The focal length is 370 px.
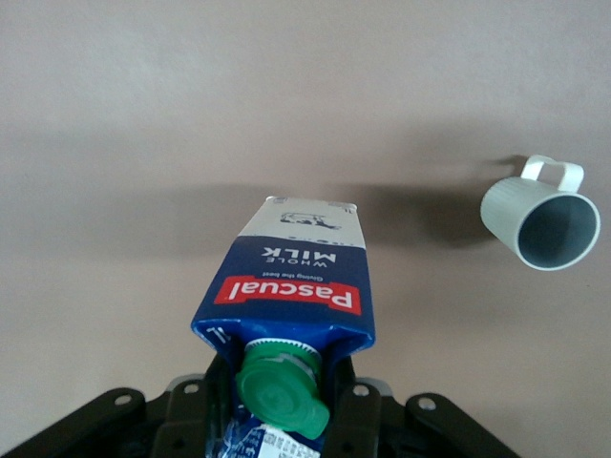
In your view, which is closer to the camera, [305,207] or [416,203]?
[305,207]

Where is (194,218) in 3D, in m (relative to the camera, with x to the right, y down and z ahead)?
(-0.148, -0.018, 0.478)

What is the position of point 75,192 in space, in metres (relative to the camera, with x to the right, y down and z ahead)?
(-0.299, -0.053, 0.472)

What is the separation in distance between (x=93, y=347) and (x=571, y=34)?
735 mm

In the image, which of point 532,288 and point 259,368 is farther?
point 532,288

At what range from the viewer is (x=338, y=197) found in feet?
1.51

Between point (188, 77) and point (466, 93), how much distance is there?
0.32 m

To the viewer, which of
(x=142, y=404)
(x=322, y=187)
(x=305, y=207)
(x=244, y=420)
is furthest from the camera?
(x=322, y=187)

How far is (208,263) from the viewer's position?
49.9cm

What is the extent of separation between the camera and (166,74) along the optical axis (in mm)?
419

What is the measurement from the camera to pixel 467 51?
39.8 centimetres

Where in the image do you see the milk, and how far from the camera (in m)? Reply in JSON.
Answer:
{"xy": [292, 292], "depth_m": 0.142}

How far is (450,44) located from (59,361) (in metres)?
0.69

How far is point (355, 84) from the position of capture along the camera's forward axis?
415mm

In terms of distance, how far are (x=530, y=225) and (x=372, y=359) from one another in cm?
27.7

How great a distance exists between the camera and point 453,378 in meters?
0.55

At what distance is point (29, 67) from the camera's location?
0.42 metres

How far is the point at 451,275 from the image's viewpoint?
0.49 metres
